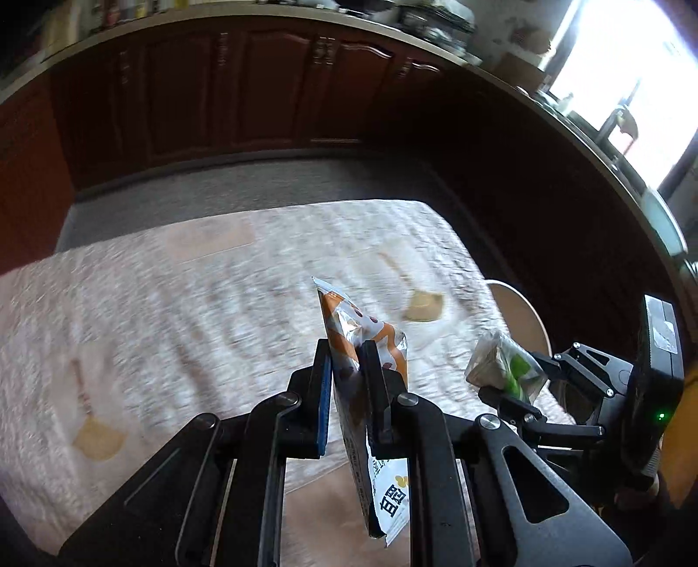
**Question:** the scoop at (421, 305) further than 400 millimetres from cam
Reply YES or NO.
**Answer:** NO

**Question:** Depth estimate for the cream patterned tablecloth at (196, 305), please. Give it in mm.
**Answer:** approx. 235 millimetres

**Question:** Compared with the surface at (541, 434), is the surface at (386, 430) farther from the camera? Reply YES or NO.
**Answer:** NO

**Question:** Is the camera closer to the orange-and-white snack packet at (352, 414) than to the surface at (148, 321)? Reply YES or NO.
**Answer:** YES

